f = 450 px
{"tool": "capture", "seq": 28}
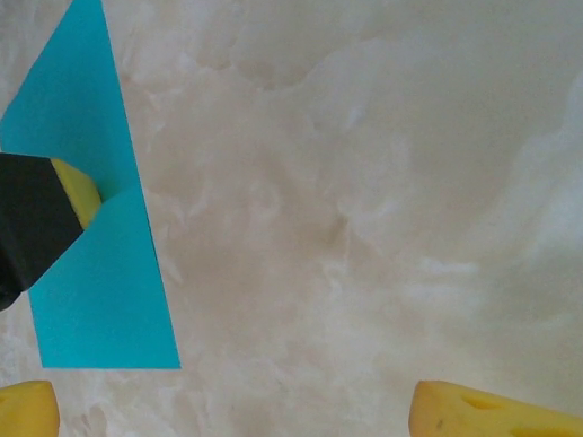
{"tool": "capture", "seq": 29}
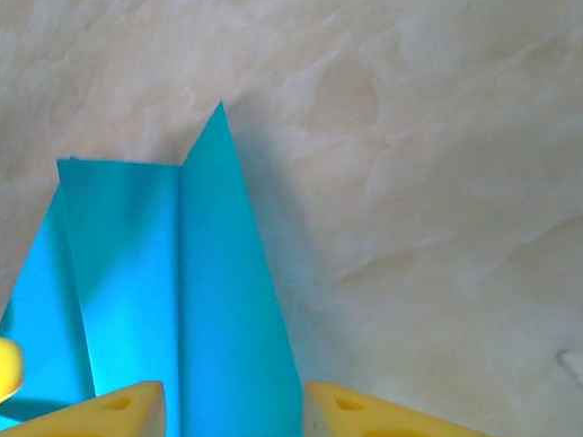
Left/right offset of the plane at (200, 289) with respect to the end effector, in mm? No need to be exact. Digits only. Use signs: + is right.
-11

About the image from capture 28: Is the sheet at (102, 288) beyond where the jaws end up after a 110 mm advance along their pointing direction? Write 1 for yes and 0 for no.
1

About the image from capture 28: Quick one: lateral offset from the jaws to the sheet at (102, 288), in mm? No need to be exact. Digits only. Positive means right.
-72

